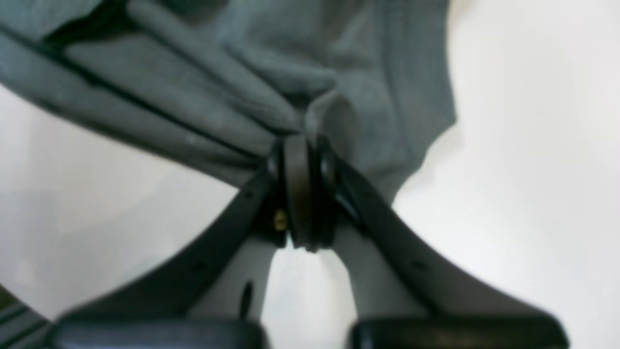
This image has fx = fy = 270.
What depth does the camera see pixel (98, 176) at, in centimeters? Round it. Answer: The camera is separated from pixel (98, 176) by 15 cm.
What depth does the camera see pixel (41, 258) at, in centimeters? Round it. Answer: The camera is separated from pixel (41, 258) by 15 cm.
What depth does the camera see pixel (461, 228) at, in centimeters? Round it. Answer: The camera is separated from pixel (461, 228) by 13 cm.
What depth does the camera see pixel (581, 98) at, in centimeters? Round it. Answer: The camera is separated from pixel (581, 98) by 13 cm.
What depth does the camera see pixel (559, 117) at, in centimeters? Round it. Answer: The camera is separated from pixel (559, 117) by 13 cm.
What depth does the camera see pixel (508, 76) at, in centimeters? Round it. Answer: The camera is separated from pixel (508, 76) by 13 cm.
